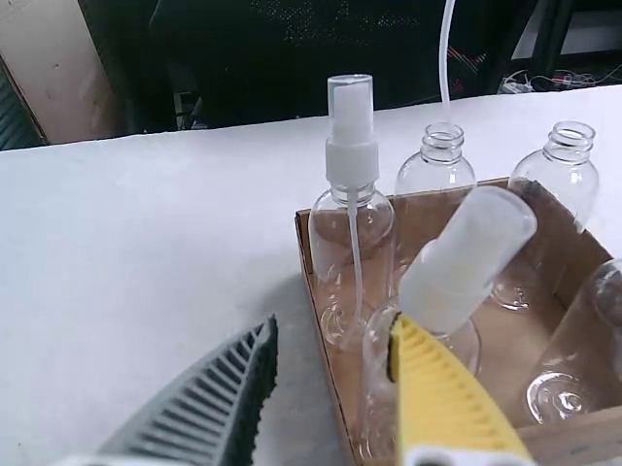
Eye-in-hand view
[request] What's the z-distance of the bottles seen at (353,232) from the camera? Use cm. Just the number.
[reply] 20.6
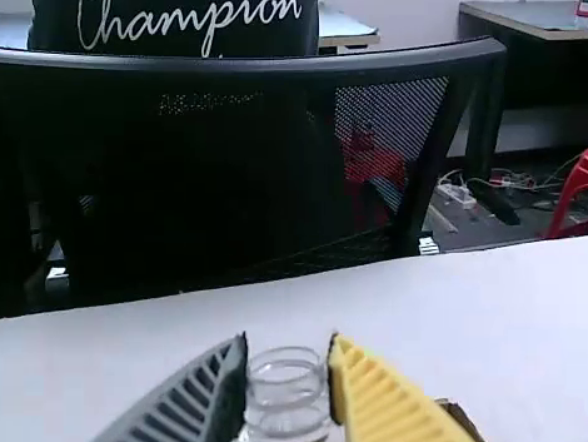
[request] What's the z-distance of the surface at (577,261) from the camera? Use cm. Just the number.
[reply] 50.9
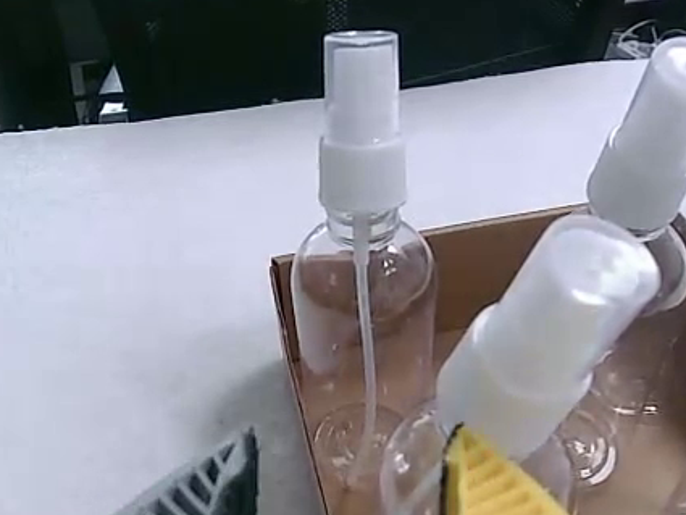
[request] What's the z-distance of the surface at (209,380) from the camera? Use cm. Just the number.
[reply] 30.4
